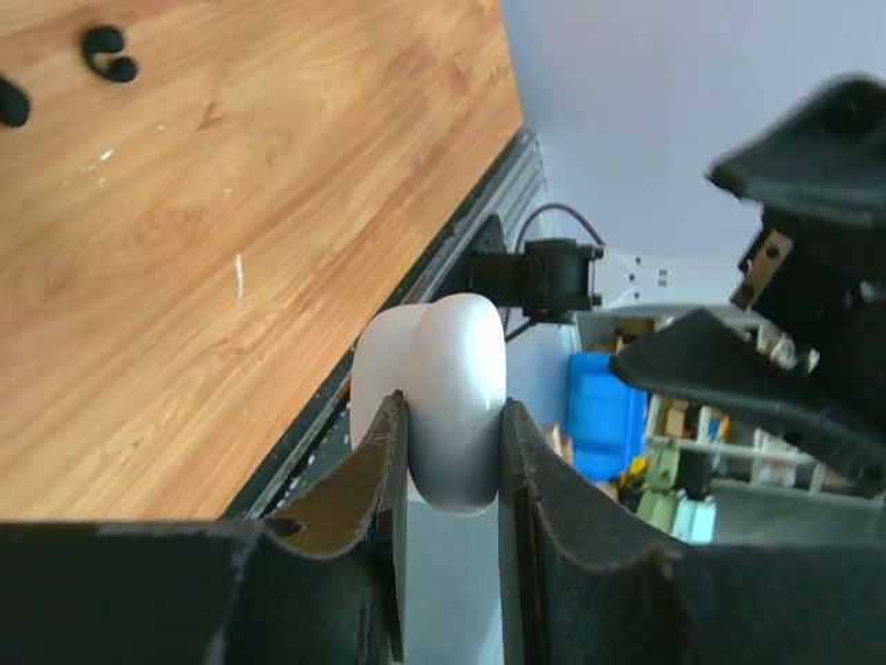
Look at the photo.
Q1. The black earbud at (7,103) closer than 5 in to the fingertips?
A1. No

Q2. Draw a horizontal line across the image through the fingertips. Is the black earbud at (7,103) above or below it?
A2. Above

